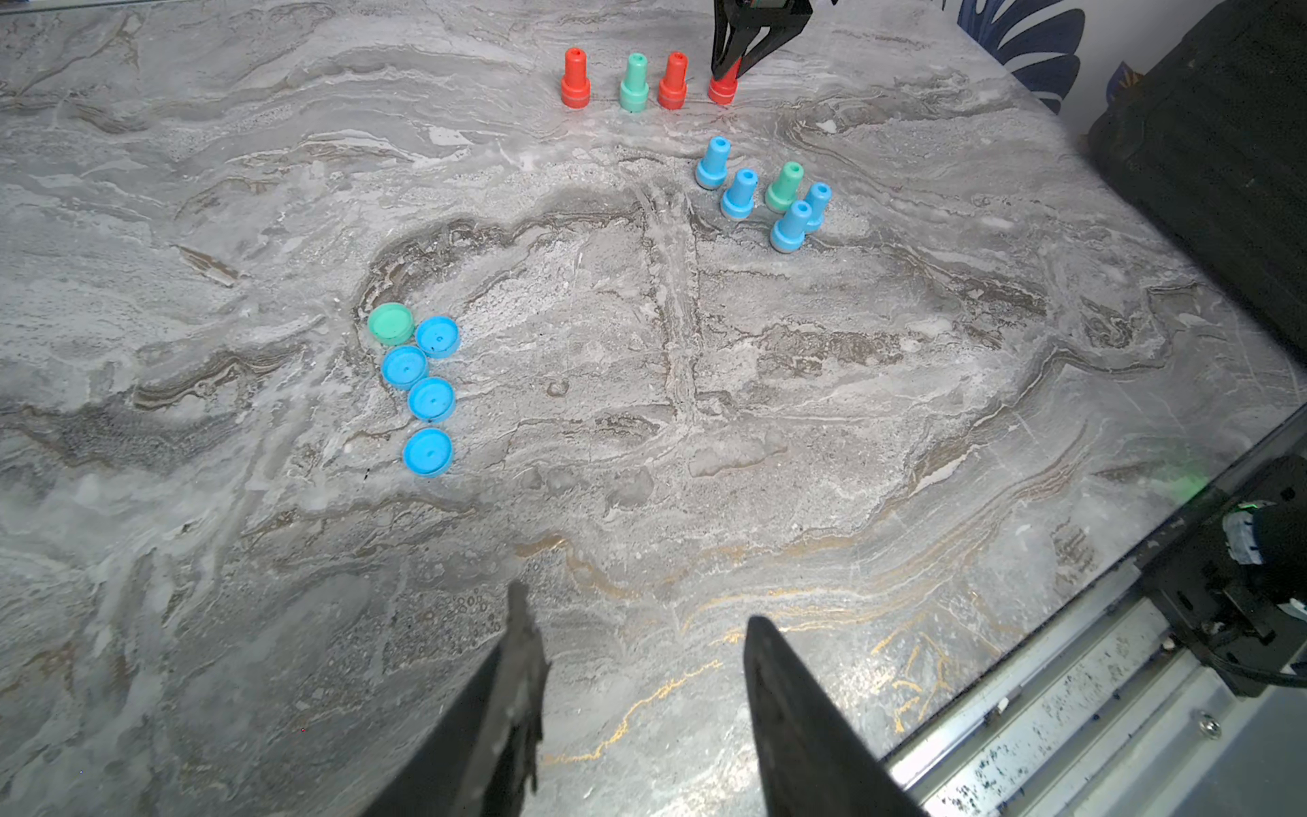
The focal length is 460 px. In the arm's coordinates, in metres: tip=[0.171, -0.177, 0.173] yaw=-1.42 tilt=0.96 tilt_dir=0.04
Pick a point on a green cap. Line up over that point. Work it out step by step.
Green cap: pixel (783, 191)
Spot straight below the gripper: (595, 642)
Gap right in the picture ≈ 0.136 m
Gap up in the picture ≈ 0.304 m
Picture right, in the arm's axes = (cos(yaw), sin(yaw)) = (cos(-1.42), sin(-1.42)) = (0.150, -0.989)
Picture up, in the arm's axes = (-sin(yaw), cos(yaw)) = (0.989, 0.150)
Move = gap right · picture right + gap up · picture up = 0.136 · (0.150, -0.989) + 0.304 · (0.989, 0.150) = (0.321, -0.089) m
Target = tip + move = (0.171, -0.177) + (0.321, -0.089) = (0.492, -0.266) m
Distance to move = √(0.321² + (-0.089)²) = 0.333 m
Lined up already (within 0.02 m)? 0.333 ≥ 0.02, so no
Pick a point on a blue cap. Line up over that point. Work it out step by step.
Blue cap: pixel (429, 452)
Spot straight below the gripper: (595, 642)
Gap right in the picture ≈ -0.101 m
Gap up in the picture ≈ 0.090 m
Picture right, in the arm's axes = (cos(yaw), sin(yaw)) = (cos(-1.42), sin(-1.42)) = (0.150, -0.989)
Picture up, in the arm's axes = (-sin(yaw), cos(yaw)) = (0.989, 0.150)
Move = gap right · picture right + gap up · picture up = -0.101 · (0.150, -0.989) + 0.090 · (0.989, 0.150) = (0.074, 0.113) m
Target = tip + move = (0.171, -0.177) + (0.074, 0.113) = (0.245, -0.064) m
Distance to move = √(0.074² + 0.113²) = 0.135 m
Lined up already (within 0.02 m)? 0.135 ≥ 0.02, so no
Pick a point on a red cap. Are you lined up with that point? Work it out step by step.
Red cap: pixel (574, 75)
Spot straight below the gripper: (595, 642)
Gap right in the picture ≈ -0.040 m
Gap up in the picture ≈ 0.403 m
Picture right, in the arm's axes = (cos(yaw), sin(yaw)) = (cos(-1.42), sin(-1.42)) = (0.150, -0.989)
Picture up, in the arm's axes = (-sin(yaw), cos(yaw)) = (0.989, 0.150)
Move = gap right · picture right + gap up · picture up = -0.040 · (0.150, -0.989) + 0.403 · (0.989, 0.150) = (0.393, 0.100) m
Target = tip + move = (0.171, -0.177) + (0.393, 0.100) = (0.564, -0.077) m
Distance to move = √(0.393² + 0.100²) = 0.406 m
Lined up (within 0.02 m)? 0.406 ≥ 0.02, so no
